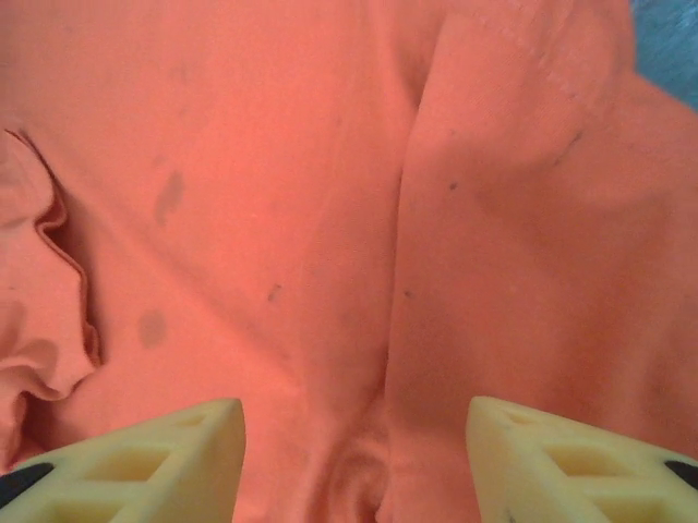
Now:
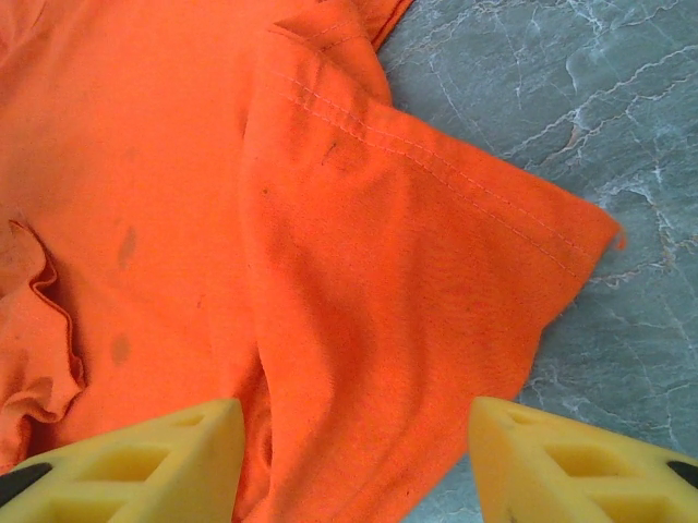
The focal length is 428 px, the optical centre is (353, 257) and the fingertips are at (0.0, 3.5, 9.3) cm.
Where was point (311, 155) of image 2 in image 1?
[542, 144]
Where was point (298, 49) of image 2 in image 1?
out of view
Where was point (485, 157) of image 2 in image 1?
out of view
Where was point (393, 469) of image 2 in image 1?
out of view
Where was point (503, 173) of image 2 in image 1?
out of view
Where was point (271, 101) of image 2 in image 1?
[486, 46]
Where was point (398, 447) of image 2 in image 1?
out of view
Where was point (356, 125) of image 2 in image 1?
[612, 108]
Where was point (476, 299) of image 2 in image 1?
out of view
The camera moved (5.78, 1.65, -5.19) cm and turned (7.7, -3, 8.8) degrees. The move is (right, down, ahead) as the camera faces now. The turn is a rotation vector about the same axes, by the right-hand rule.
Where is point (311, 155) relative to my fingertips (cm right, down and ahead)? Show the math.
Match in image 1: (542, 144)
Lens distortion: small
Without the rotation = (542, 144) rotated by (-7.7, 3, -8.8) degrees = (548, 173)
Parallax in x = 548 - 311 = 237 px
Pixels from centre = 548 - 353 = 195 px
Depth = (focal length * move right - pixels from centre * move ahead) / parallax = (428 * 5.78 - 195 * (-5.19)) / 237 = (2473.84 - (-1012.05)) / 237 = 3485.89 / 237 = 14.7 cm
Right of the camera = (x - centre x) * depth / focal length = (311 - 353) * 14.7 / 428 = -1.4 cm
Down from the camera = (y - centre y) * depth / focal length = (155 - 257) * 14.7 / 428 = -3.5 cm
From the fingertips = (right, down, depth) - fingertips = (-1.4, -3.5, 14.7) - (0.0, 3.5, 9.3) = (-1.4, -7.0, 5.4) cm
If I closed now, would that point be between the fingertips? no
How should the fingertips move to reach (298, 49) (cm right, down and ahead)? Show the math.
Match in image 1: out of view, so can't triangulate
Depth: about 14.8 cm
Right of the camera = (x - centre x) * depth / focal length = (298 - 353) * 14.8 / 428 = -1.9 cm
Down from the camera = (y - centre y) * depth / focal length = (49 - 257) * 14.8 / 428 = -7.2 cm
From the fingertips = (right, down, depth) - fingertips = (-1.9, -7.2, 14.8) - (0.0, 3.5, 9.3) = (-1.9, -10.7, 5.5) cm
If I closed now, would that point be between the fingertips? no
